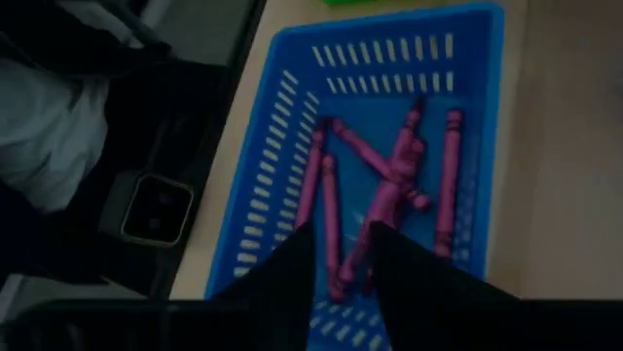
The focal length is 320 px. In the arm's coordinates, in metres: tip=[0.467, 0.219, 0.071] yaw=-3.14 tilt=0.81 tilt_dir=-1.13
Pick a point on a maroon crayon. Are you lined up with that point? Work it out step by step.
Maroon crayon: at (382, 210)
Spot straight below the gripper: (389, 254)
Error right in the image ≈ 0.000 m
Error up in the image ≈ 0.022 m
Image right, in the arm's axes = (cos(yaw), sin(yaw)) = (cos(-3.14), sin(-3.14)) = (-1.000, -0.002)
Image up, in the arm's axes = (-sin(yaw), cos(yaw)) = (0.002, -1.000)
Move = error right × image right + error up × image up = 0.000 × (-1.000, -0.002) + 0.022 × (0.002, -1.000) = (0.000, -0.022) m
New position = tip + move = (0.467, 0.219) + (0.000, -0.022) = (0.467, 0.197) m
Length of the move = √(0.000² + (-0.022)²) = 0.022 m
Lined up (within 0.02 m)? 0.022 ≥ 0.02, so no
